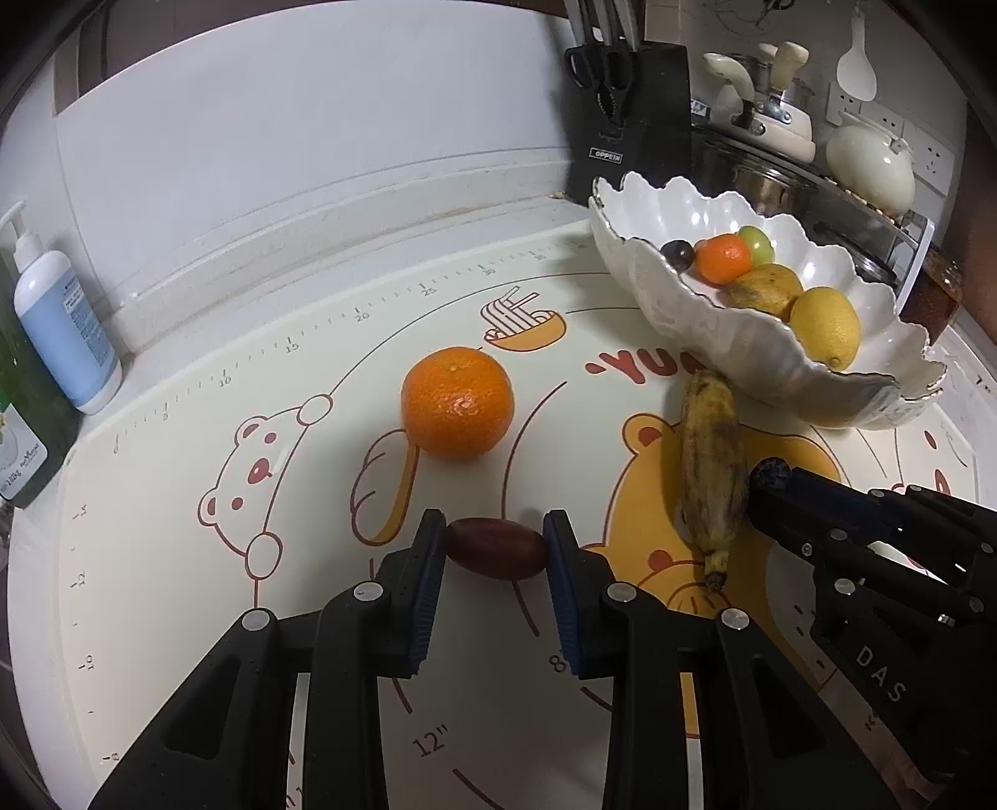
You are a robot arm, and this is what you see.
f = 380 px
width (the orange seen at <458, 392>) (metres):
0.043
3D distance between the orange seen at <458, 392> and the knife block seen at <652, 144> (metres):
0.371
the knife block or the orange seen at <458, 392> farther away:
knife block
